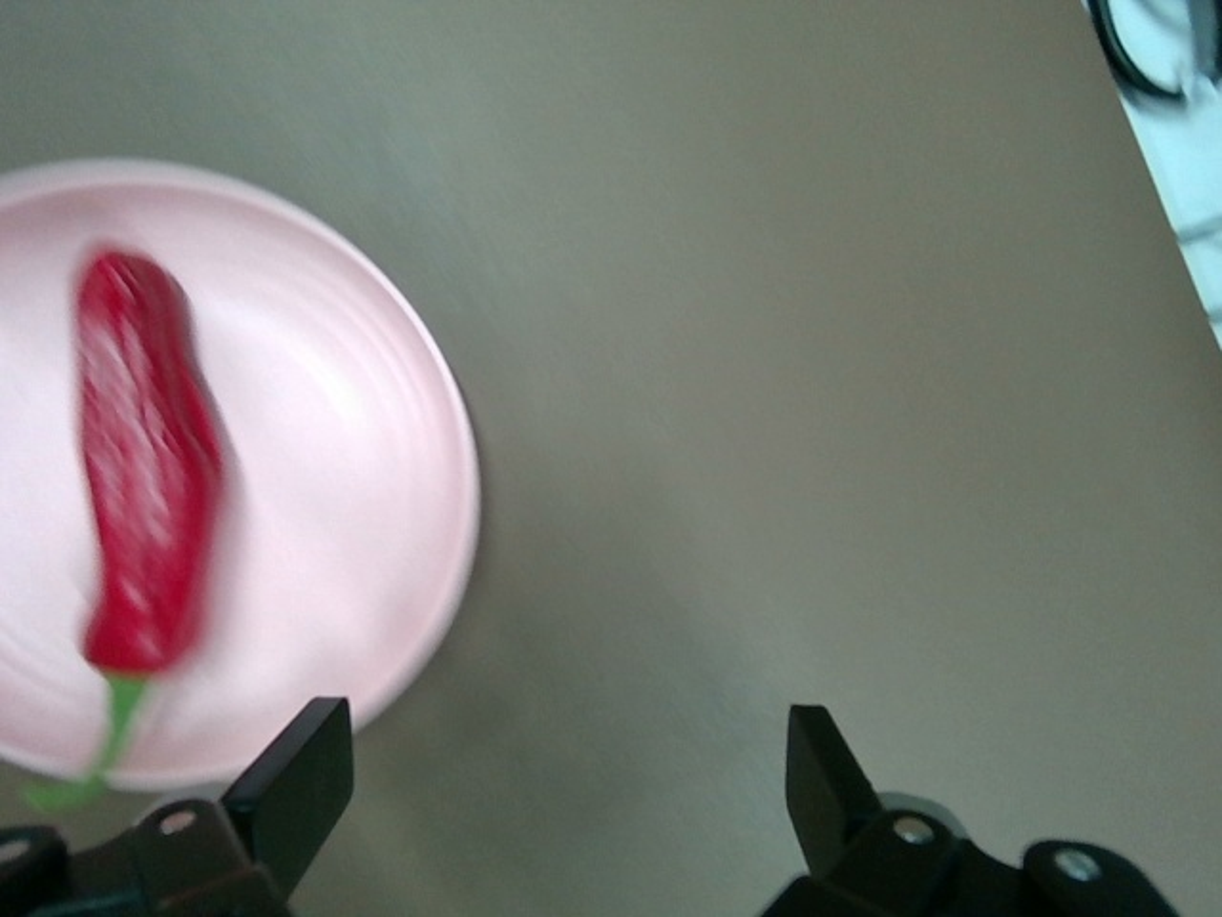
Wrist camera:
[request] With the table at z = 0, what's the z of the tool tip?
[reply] about 12.6 centimetres
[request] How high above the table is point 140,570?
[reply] about 4.0 centimetres
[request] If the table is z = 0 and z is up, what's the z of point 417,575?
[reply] about 1.6 centimetres
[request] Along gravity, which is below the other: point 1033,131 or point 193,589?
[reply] point 1033,131
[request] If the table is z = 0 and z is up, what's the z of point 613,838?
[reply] about 0.0 centimetres
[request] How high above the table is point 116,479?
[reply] about 3.9 centimetres
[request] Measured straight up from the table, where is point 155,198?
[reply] about 2.2 centimetres
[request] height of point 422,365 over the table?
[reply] about 2.1 centimetres
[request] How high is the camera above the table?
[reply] about 28.2 centimetres
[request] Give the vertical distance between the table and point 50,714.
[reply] about 2.0 centimetres
